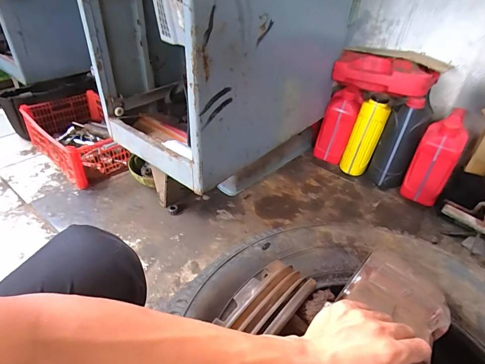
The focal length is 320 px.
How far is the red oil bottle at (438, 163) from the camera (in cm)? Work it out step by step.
Edges: (460, 108), (414, 201)
Real span: about 33.8 cm
Span in pixels = sqrt((460 - 414)^2 + (201 - 108)^2) = 104 px
Distance = focal length * real span / span in pixels = 320 * 33.8 / 104 = 104.0 cm
